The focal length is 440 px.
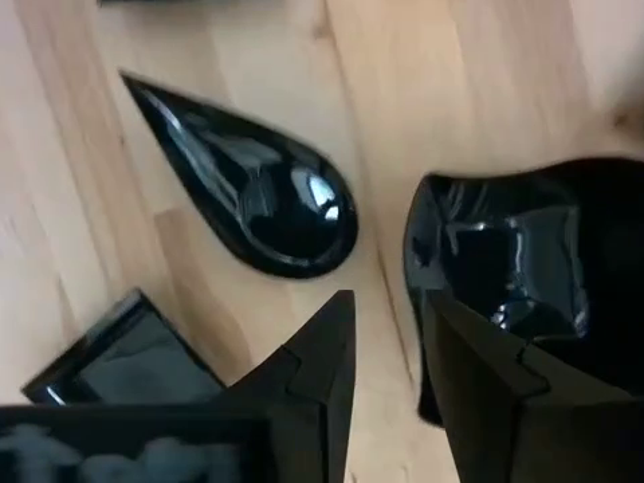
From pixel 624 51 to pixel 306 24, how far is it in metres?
0.119

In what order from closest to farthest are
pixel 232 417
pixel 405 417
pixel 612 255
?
pixel 232 417, pixel 612 255, pixel 405 417

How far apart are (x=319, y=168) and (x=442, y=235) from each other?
0.052 m

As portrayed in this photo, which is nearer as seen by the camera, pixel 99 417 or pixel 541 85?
pixel 99 417

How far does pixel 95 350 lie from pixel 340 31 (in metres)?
0.152

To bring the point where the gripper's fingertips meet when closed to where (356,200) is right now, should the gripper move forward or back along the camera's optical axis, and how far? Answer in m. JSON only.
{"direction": "forward", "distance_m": 0.061}

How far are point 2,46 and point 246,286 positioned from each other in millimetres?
131

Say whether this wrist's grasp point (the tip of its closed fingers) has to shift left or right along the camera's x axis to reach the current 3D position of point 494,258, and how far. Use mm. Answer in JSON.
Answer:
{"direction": "right", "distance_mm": 46}

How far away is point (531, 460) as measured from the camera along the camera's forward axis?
2.15 inches

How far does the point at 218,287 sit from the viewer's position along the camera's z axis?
17.8 cm

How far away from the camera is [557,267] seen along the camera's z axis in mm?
159

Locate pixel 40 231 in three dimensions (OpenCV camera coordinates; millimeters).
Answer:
(-112, -4, 183)

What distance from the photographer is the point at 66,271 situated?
18.4 centimetres

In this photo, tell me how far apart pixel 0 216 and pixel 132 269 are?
5.7cm

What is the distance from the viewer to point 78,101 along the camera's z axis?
0.176 m

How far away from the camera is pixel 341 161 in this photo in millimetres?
168

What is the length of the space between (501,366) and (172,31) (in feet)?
0.544

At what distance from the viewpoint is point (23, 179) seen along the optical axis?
0.182m

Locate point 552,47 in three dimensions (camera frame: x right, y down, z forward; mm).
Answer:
(86, -72, 155)

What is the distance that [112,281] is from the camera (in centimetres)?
18.2

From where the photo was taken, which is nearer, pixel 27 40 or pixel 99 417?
pixel 99 417

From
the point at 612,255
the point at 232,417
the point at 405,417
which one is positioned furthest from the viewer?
the point at 405,417

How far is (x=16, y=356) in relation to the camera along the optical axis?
19.0 cm

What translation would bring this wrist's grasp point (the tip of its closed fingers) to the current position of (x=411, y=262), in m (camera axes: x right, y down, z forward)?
(0.015, -0.010, 0.058)

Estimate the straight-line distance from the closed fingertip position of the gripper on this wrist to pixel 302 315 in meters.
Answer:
0.074

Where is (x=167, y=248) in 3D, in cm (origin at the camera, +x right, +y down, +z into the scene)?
(-6.1, 0.3, 17.8)

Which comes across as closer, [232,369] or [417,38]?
[417,38]
